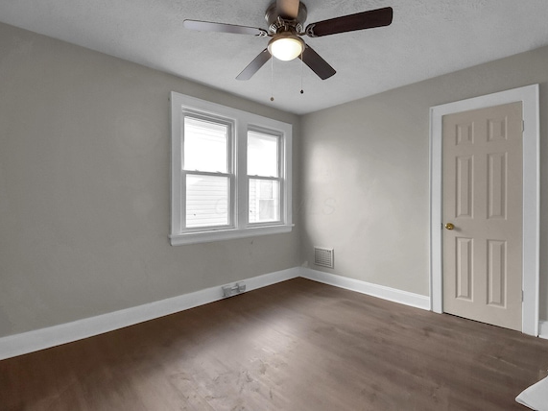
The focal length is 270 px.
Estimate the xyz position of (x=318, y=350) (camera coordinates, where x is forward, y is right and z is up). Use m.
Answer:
(2.24, 0.37, -1.21)

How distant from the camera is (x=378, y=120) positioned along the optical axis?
346cm

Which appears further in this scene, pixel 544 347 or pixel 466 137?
pixel 466 137

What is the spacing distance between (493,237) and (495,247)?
0.10m

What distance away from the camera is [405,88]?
322 cm

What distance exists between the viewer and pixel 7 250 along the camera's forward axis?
6.88 feet

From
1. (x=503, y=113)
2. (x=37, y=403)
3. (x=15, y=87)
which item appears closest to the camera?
(x=37, y=403)

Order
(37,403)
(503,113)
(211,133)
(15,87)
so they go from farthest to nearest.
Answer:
(211,133)
(503,113)
(15,87)
(37,403)

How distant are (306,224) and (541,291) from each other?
274 centimetres

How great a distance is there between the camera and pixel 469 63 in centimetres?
270

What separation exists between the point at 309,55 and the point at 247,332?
2.44 metres

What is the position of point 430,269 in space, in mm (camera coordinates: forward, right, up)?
(3036, 1778, -725)

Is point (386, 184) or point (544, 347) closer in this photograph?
point (544, 347)

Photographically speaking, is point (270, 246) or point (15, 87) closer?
point (15, 87)

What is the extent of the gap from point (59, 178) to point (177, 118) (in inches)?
49.3

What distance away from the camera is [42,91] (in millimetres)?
2238

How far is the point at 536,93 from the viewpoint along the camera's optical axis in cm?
242

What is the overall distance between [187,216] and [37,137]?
150 cm

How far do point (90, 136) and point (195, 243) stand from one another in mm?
1488

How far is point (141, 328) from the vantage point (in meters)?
2.60

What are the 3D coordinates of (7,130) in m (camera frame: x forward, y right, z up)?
(2.09, -2.08, 0.59)

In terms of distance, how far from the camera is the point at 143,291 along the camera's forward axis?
2.77 m

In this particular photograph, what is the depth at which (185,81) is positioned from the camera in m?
3.06
